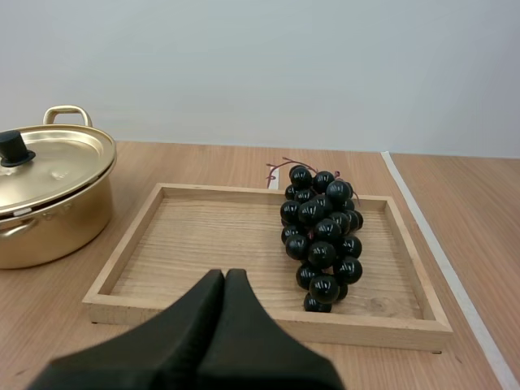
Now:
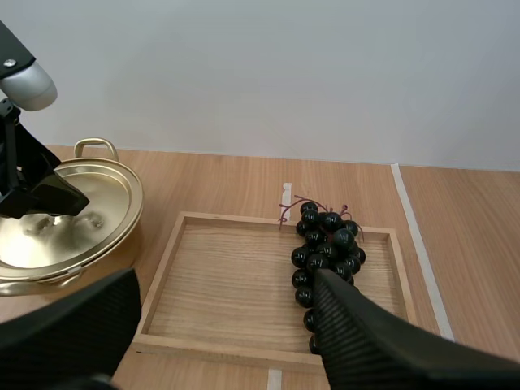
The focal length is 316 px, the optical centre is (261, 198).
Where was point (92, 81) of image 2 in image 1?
[72, 61]
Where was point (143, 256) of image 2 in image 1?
[112, 228]
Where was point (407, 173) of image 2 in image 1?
[398, 159]
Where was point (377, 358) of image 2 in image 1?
on the gripper
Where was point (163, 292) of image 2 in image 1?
[131, 259]
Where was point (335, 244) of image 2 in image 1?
[329, 196]
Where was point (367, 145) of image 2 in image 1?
[356, 130]
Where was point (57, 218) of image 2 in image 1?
[11, 169]
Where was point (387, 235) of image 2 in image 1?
[385, 202]
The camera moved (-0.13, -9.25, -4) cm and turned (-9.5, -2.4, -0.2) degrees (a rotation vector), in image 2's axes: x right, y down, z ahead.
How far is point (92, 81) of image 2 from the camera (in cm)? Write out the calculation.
Match in image 1: (72, 61)
Lens distortion: small
Without the rotation = (72, 61) rotated by (9.5, 2.4, 0.2) degrees = (74, -3)
Parallax in y = -3 - 81 = -84 px
Pixels from centre = -3 - 198 = -201 px
Depth = (focal length * move down - pixels from centre * move ahead) / parallax = (316 * (-9.25) - (-201) * (-4)) / (-84) = (-2923 - 804) / (-84) = -3727 / (-84) = 44.4 cm
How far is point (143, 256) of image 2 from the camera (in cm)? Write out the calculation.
Match in image 1: (112, 228)
Lens distortion: small
Without the rotation = (112, 228) rotated by (9.5, 2.4, 0.2) degrees = (128, 175)
Parallax in y = 175 - 256 = -81 px
Pixels from centre = 175 - 198 = -23 px
Depth = (focal length * move down - pixels from centre * move ahead) / parallax = (316 * (-9.25) - (-23) * (-4)) / (-81) = (-2923 - 92) / (-81) = -3015 / (-81) = 37.2 cm
